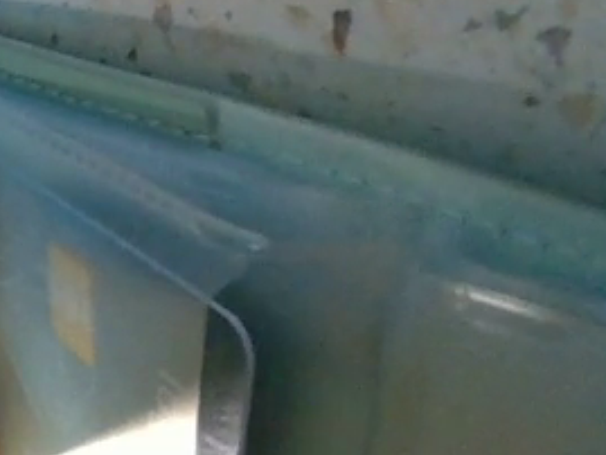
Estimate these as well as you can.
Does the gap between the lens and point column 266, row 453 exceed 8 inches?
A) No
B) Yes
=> A
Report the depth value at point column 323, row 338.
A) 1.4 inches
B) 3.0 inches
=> B
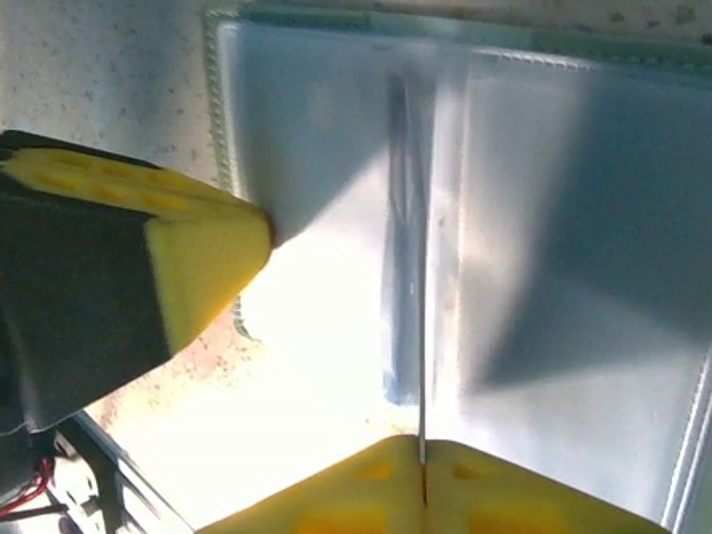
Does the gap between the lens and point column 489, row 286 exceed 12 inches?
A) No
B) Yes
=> A
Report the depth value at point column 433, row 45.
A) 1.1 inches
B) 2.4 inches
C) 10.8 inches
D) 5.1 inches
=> D
